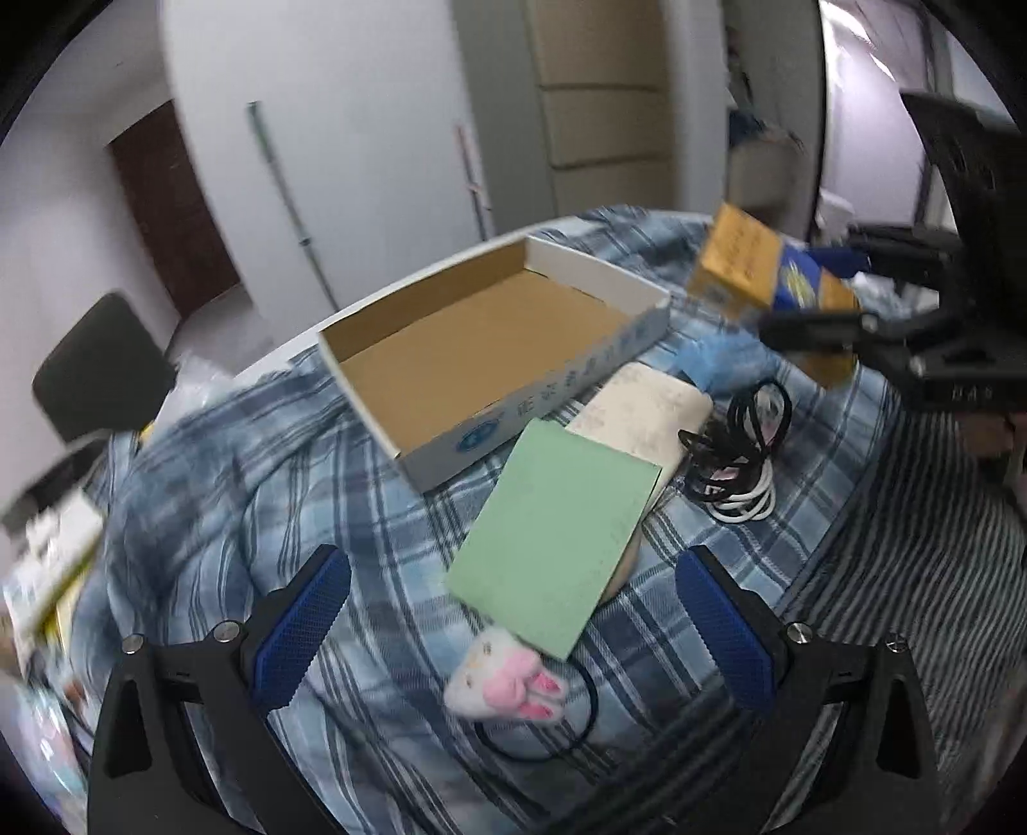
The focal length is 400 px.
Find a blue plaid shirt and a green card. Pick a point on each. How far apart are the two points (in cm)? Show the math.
Blue plaid shirt: at (256, 462), depth ≈ 24.6 cm
Green card: at (558, 534), depth ≈ 17.1 cm
Offset across the image ≈ 21.1 cm
Depth offset = 24.6 − 17.1 = 7.5 cm
Straight-line distance = √(offset across the image² + depth offset²) = √(21.1² + 7.5²) = 22.4 cm
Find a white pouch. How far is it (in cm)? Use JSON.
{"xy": [648, 412], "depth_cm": 24.1}
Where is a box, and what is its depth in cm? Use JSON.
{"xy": [495, 333], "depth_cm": 33.3}
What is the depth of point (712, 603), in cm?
8.3
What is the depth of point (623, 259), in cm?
39.6
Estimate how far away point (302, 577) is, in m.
0.084
